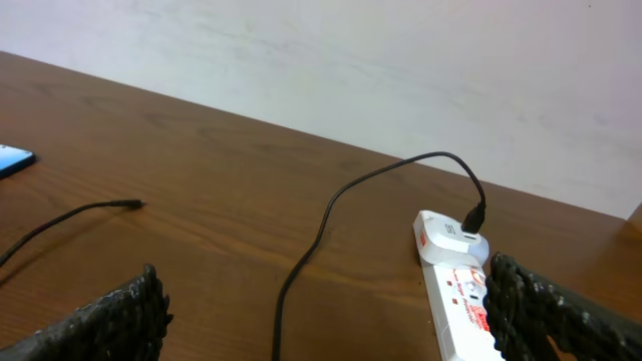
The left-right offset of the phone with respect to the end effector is three hundred thirty-six millimetres to the left.
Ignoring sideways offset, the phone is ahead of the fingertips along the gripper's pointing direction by two hundred sixty millimetres.
